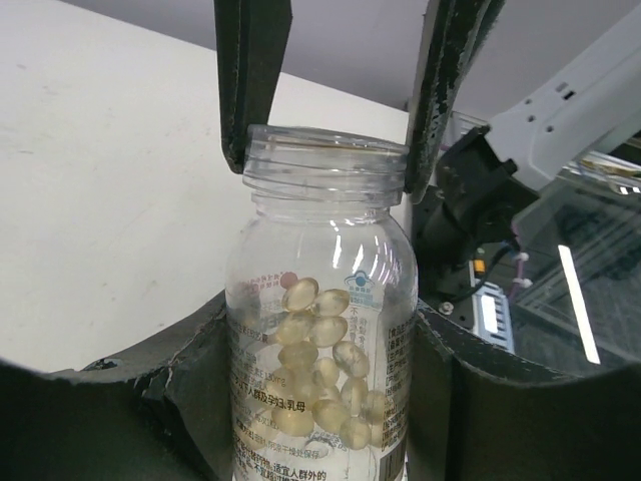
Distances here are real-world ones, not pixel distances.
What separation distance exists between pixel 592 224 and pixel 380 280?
2.021ft

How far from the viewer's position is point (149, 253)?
37.0 cm

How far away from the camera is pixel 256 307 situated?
0.091 metres

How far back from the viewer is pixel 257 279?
9.1 cm

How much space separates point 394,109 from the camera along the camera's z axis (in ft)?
2.017

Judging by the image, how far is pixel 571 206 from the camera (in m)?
0.584

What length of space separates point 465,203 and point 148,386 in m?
0.333

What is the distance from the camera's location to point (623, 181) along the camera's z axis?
65.7 centimetres

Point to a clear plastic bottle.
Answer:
(318,302)

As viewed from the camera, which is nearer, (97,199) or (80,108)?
(97,199)

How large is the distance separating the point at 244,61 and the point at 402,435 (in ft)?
0.337

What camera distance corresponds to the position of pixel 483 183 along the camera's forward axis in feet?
1.108

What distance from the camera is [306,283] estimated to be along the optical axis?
3.40 inches

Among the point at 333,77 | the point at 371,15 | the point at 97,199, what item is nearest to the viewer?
the point at 97,199

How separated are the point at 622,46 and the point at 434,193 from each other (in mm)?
254

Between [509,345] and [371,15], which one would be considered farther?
[371,15]

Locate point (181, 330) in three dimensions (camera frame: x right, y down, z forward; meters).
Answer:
(-0.034, 0.021, 0.096)

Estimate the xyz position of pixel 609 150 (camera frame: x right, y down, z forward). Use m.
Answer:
(0.526, -0.171, 0.708)
